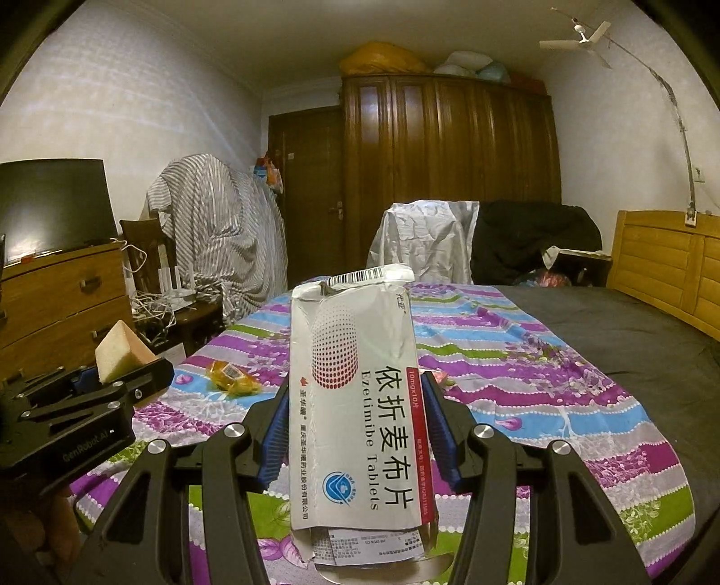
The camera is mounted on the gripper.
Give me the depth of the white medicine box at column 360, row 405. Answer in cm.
about 10.0 cm
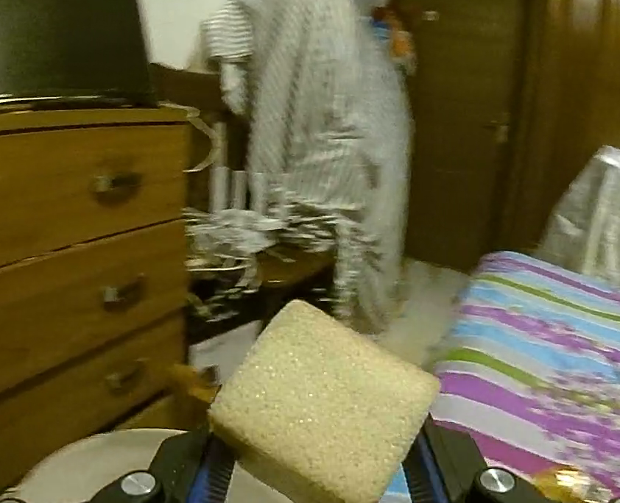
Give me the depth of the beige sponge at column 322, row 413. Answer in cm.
about 8.8 cm
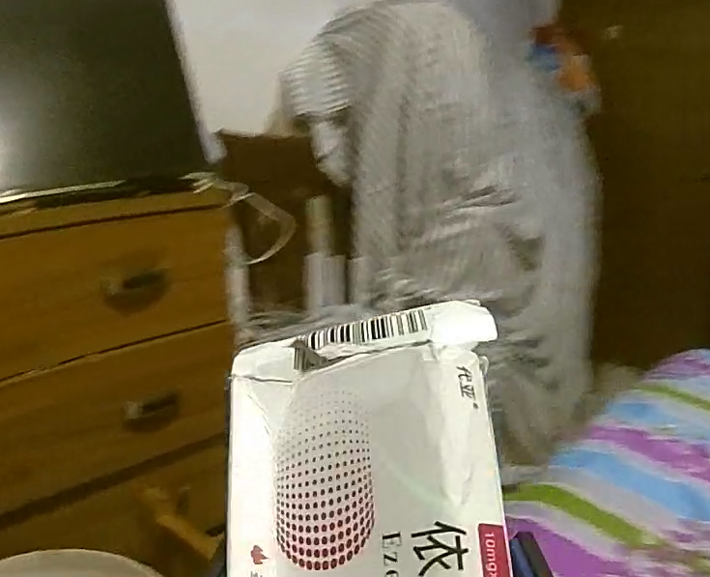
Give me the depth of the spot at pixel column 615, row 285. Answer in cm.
about 241.6 cm
